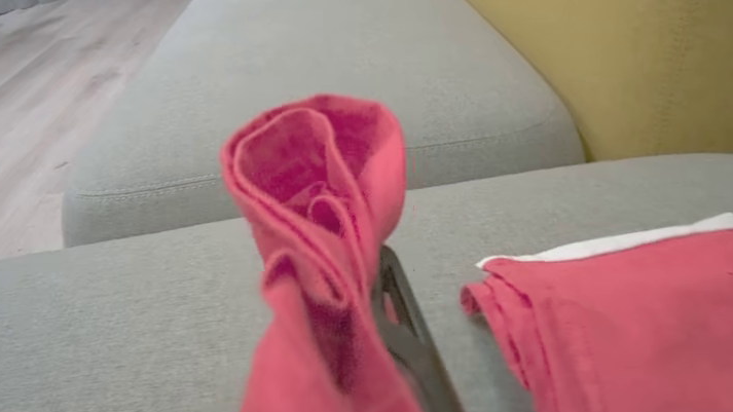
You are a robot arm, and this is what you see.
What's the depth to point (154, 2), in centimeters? About 276.3 cm.
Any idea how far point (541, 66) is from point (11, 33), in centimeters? Roughly 306.6 cm in a straight line.
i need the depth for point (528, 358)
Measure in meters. The depth is 0.179 m.
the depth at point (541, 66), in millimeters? 637 mm, roughly.
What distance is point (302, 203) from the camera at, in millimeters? Approximately 107 mm.
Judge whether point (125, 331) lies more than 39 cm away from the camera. no
